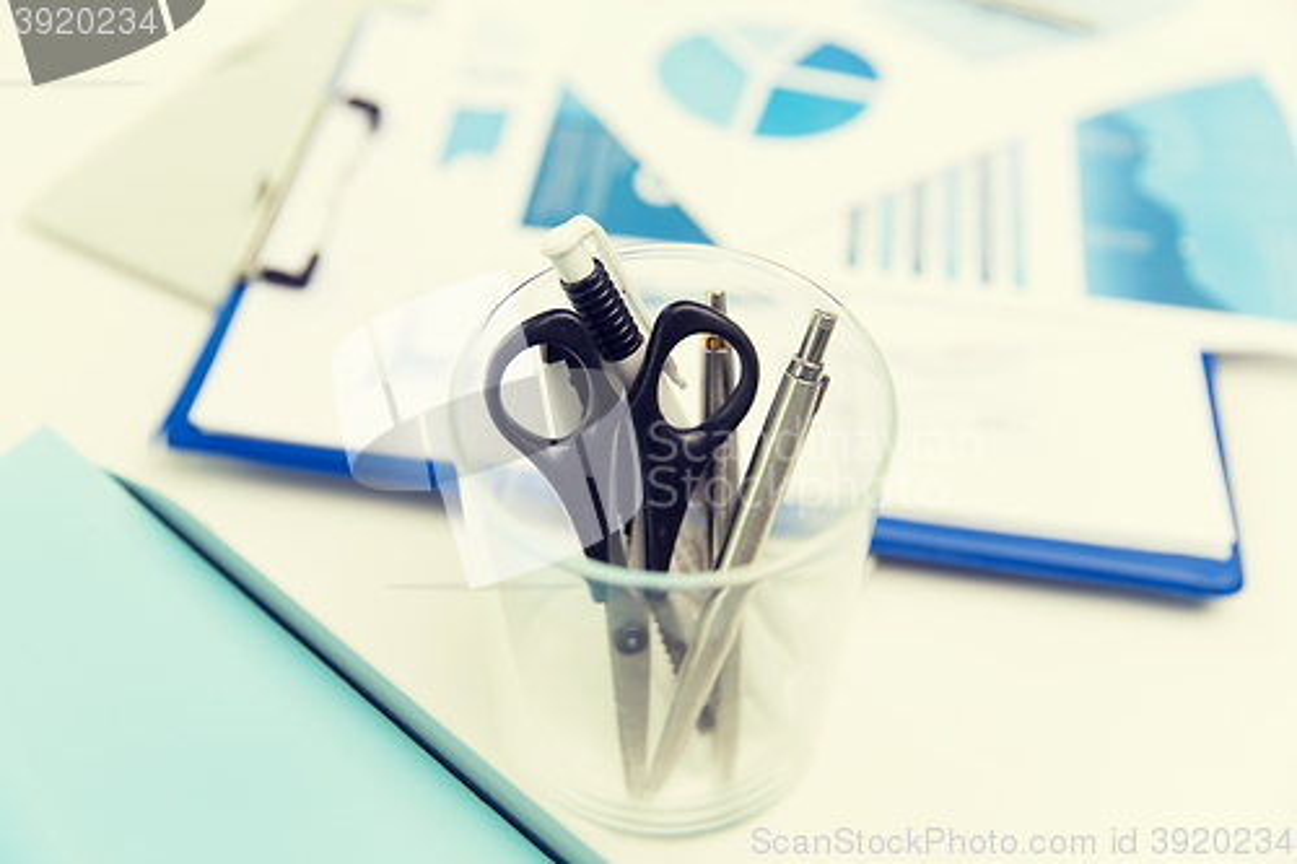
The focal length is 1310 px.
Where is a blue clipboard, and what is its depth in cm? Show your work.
Pixel: (888, 528)
Edge pixels: (172, 411), (1238, 582)
Apparent size = sqrt((1238 - 172)^2 + (582 - 411)^2) = 1080 px
True size: about 30.2 cm
Depth = focal length * true size / apparent size = 1310 * 30.2 / 1080 = 36.6 cm
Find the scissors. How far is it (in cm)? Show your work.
Pixel: (626, 478)
Edge pixels: (579, 317), (642, 790)
Apparent size = sqrt((642 - 579)^2 + (790 - 317)^2) = 477 px
True size: about 10.3 cm
Depth = focal length * true size / apparent size = 1310 * 10.3 / 477 = 28.3 cm
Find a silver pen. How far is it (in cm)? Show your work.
Pixel: (745, 538)
Edge pixels: (652, 792), (828, 315)
Apparent size = sqrt((828 - 652)^2 + (792 - 315)^2) = 508 px
True size: about 11.0 cm
Depth = focal length * true size / apparent size = 1310 * 11.0 / 508 = 28.4 cm
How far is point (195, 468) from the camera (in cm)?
40.3
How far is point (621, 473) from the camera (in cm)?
28.1
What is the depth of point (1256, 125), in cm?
50.4
